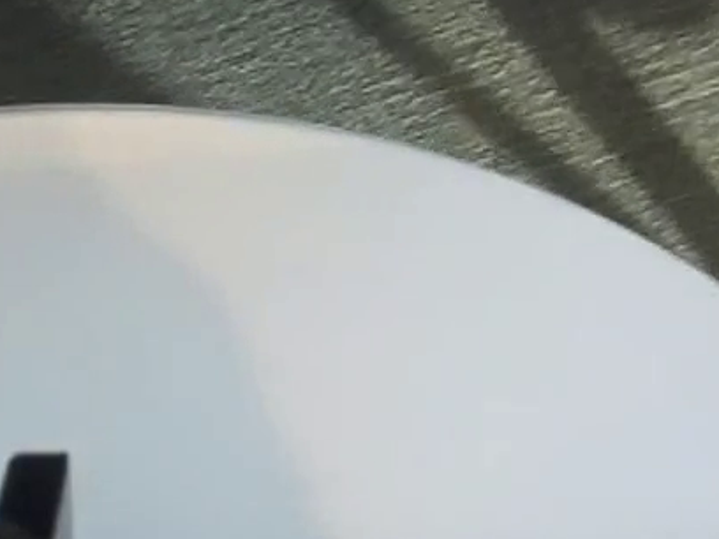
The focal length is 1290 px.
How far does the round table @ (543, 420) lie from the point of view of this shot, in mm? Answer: 566mm, roughly.
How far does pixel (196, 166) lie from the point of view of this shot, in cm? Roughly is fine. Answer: Pixel (196, 166) sits about 50cm away.
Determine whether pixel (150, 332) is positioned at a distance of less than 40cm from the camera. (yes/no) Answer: No.
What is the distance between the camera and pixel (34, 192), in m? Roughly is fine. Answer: Its depth is about 0.49m.
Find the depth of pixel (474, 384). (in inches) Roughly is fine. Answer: It's roughly 22in from the lens.
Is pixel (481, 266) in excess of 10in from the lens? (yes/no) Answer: Yes.
